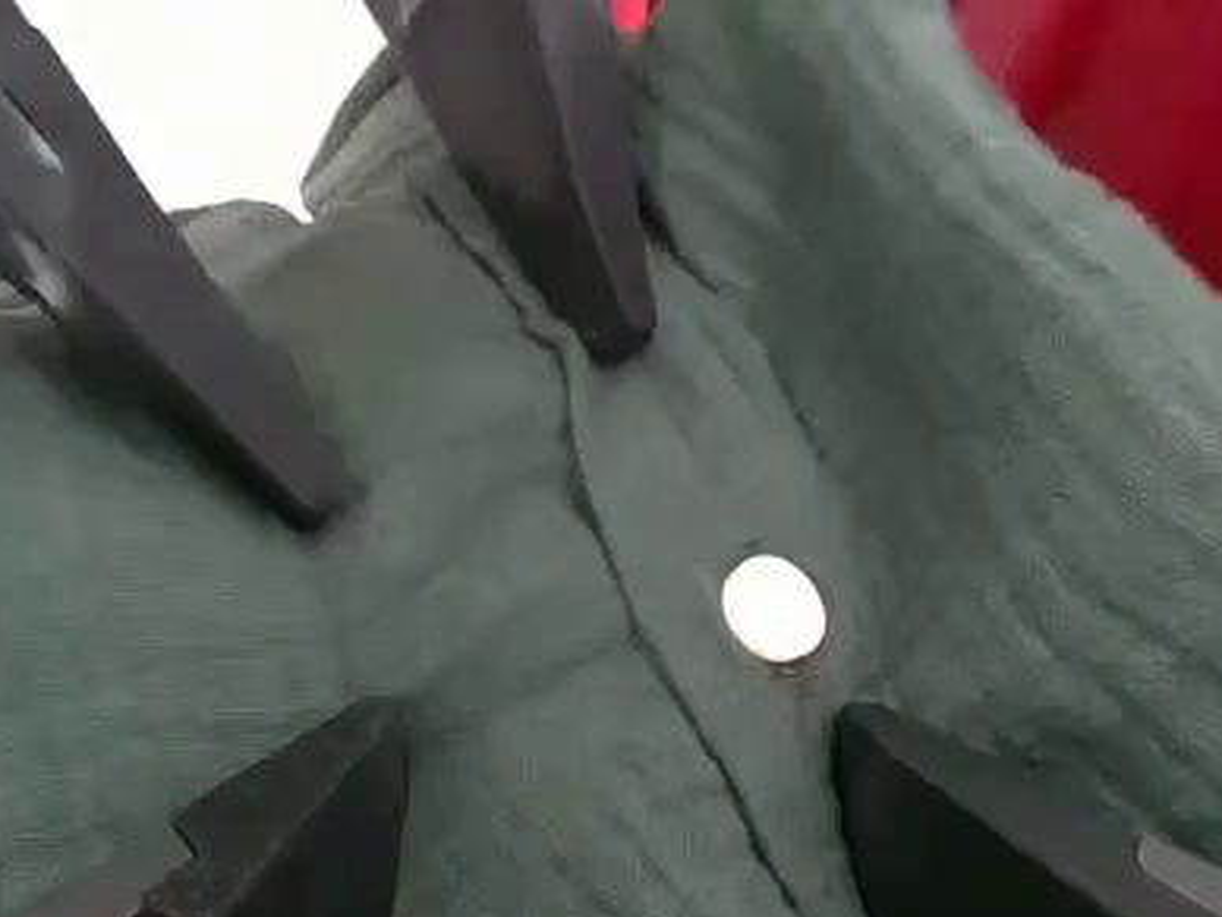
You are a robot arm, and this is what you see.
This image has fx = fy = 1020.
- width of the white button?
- 1.3 cm.
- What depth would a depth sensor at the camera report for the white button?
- 11.5 cm.
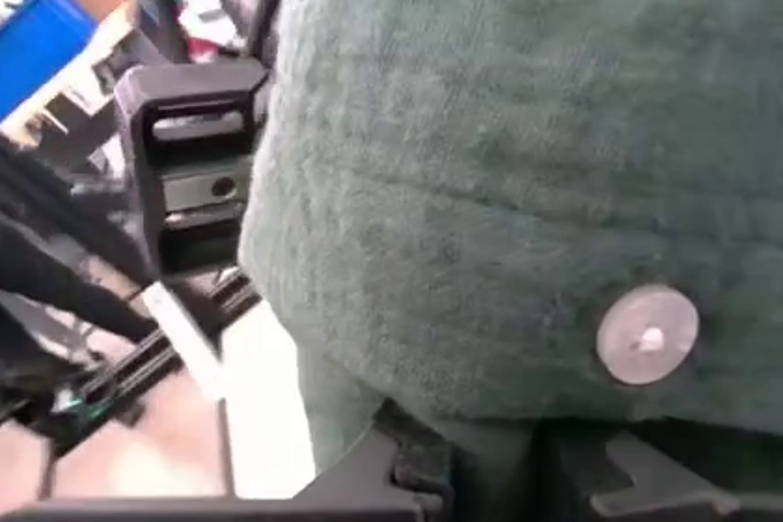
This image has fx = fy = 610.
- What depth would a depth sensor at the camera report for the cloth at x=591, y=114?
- 7.0 cm.
